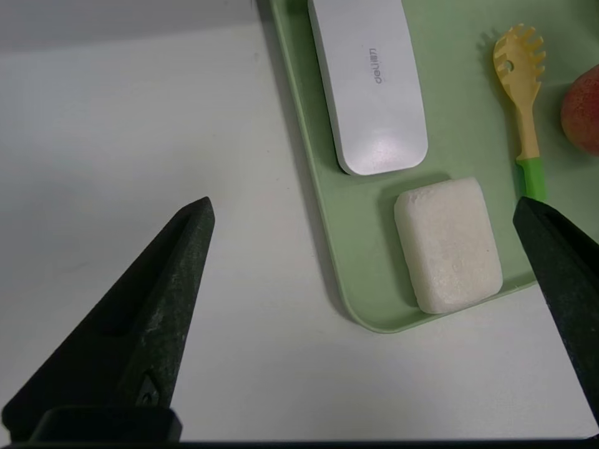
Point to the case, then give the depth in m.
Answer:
(370,94), 0.250 m

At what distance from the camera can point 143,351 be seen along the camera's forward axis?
7.6 centimetres

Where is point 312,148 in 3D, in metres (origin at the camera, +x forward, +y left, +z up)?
(0.275, -0.009, 0.052)

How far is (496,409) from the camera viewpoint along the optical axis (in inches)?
11.71

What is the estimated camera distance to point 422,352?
11.33 inches

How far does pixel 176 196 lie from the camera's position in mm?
261

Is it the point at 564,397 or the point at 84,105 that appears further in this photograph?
the point at 564,397

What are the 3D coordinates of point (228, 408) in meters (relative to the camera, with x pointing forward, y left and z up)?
(0.262, 0.045, -0.118)

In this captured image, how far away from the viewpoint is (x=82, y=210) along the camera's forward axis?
251 millimetres

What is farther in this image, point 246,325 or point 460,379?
point 460,379

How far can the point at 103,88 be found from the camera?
10.06 inches

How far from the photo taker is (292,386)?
0.886 ft

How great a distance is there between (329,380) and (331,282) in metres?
0.066

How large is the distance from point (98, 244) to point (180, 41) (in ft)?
0.454

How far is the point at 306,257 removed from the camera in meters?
0.274

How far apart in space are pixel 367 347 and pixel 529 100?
0.224 meters

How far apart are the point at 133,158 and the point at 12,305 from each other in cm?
10.9

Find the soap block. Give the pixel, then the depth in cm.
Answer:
(448, 244), 26.1 cm

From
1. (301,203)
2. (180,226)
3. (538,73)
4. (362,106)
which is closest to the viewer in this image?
(180,226)
